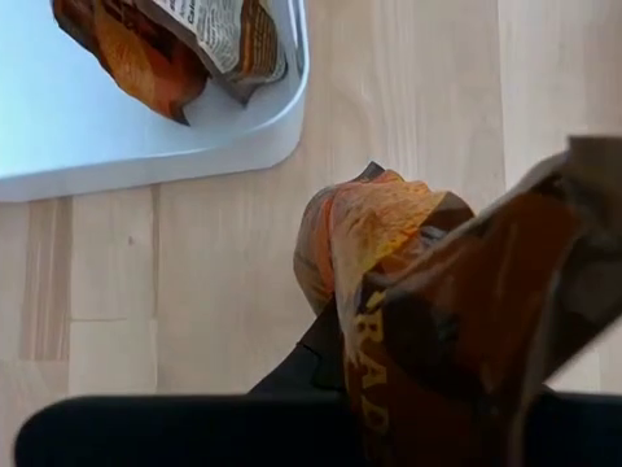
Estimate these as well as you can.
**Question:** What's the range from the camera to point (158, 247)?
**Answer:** ~22.8 centimeters.

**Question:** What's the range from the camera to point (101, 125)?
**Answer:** ~23.2 centimeters.

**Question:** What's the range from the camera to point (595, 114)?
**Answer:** ~21.9 centimeters.

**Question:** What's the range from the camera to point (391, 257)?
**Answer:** ~6.1 centimeters.

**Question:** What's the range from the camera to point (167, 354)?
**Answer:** ~22.3 centimeters.

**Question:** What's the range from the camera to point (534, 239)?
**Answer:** ~4.4 centimeters.

